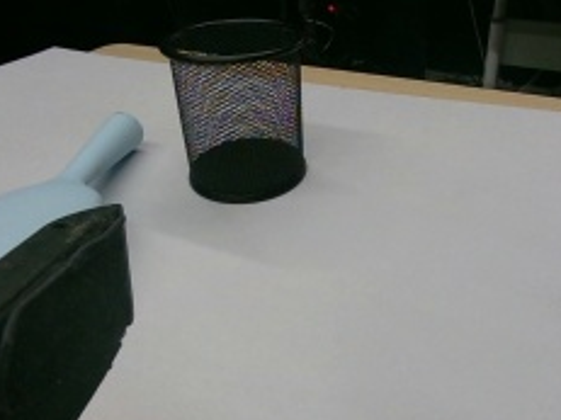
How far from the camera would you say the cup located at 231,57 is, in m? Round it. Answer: 0.29 m
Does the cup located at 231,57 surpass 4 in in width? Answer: no
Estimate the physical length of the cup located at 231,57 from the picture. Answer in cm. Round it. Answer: 12 cm
